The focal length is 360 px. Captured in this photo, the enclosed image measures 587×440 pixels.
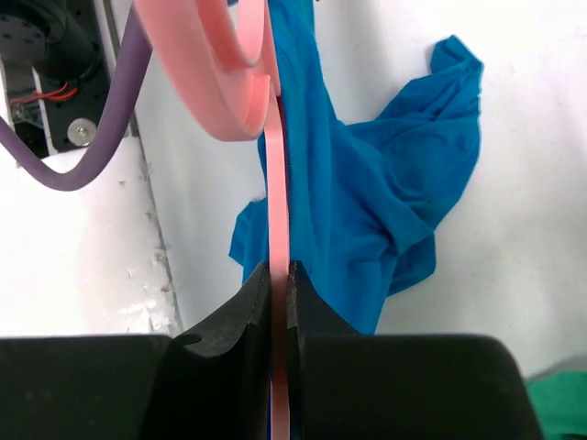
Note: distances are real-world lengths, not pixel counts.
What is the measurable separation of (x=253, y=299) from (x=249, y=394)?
40 millimetres

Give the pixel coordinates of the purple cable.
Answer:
[124, 102]

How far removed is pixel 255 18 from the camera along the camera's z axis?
0.094 m

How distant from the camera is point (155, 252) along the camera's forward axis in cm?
37.0

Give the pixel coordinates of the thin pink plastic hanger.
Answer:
(276, 183)

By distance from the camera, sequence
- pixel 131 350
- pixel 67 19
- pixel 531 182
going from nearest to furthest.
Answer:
pixel 131 350 < pixel 67 19 < pixel 531 182

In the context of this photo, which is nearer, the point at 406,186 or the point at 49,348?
the point at 49,348

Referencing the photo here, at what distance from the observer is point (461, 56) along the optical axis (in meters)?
0.390

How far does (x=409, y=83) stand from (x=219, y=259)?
275 mm

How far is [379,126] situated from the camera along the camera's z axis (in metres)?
0.381

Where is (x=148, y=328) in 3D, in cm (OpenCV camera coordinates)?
(-14.7, 10.6, 36.0)

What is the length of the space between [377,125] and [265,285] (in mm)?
310

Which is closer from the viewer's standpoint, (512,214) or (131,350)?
(131,350)

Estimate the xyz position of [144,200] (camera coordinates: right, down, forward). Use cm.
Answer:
(-15.7, -2.3, 37.6)

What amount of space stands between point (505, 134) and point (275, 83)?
37.8cm

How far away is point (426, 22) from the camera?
1.355ft

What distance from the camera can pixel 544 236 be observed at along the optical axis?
1.277ft

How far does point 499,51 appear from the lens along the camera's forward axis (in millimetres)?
412

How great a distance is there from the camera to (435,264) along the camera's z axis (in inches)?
14.71
